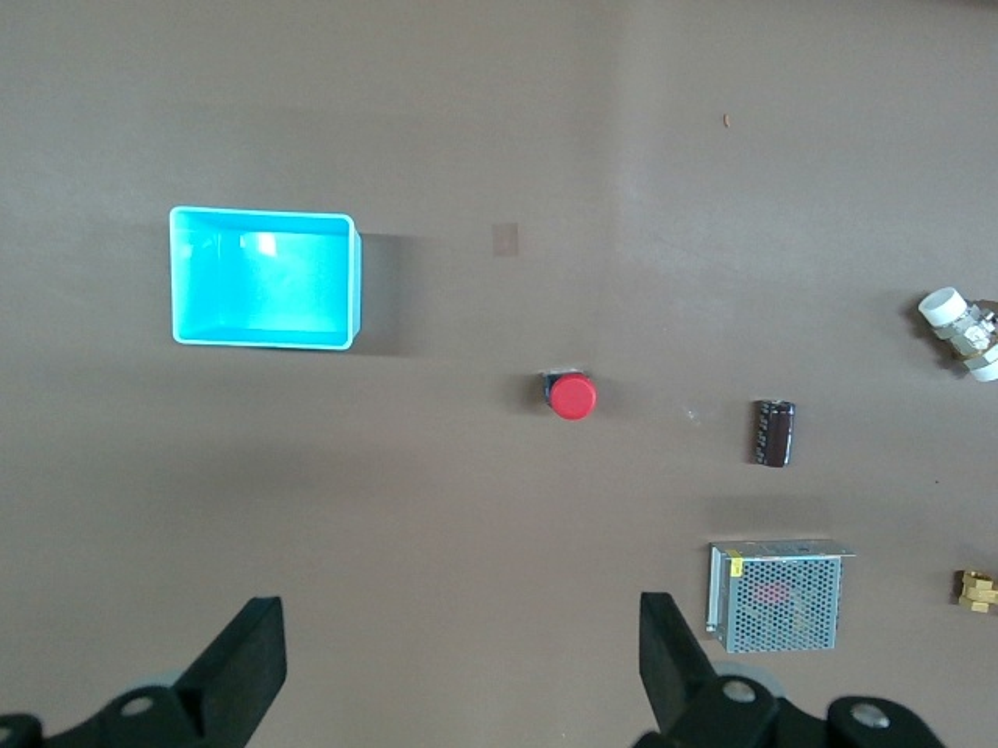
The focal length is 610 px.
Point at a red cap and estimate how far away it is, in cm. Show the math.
Position in the image: (573, 393)
Opposite edges: (556, 380), (588, 412)
Size in pixels = √((588 - 556)² + (412 - 380)²) = 45 px
True size ≈ 3.8 cm
Distance from the camera = focal length · true size / size in pixels = 610 · 3.8 / 45 = 51.5 cm
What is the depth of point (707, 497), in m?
0.603
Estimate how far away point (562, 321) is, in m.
0.570
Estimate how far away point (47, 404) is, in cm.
55.4
